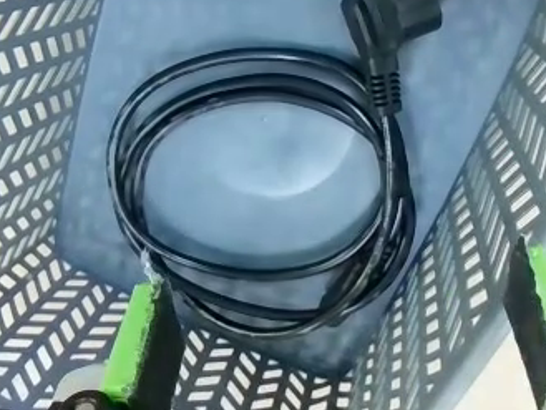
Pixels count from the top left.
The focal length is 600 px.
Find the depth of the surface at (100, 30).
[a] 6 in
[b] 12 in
[b] 12 in
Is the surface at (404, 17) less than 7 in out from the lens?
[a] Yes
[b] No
[b] No
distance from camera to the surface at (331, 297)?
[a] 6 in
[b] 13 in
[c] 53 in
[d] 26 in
[b] 13 in
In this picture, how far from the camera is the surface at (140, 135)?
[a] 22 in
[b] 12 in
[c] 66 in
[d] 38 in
[b] 12 in
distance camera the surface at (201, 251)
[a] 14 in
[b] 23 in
[a] 14 in
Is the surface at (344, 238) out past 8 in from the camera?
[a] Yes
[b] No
[a] Yes
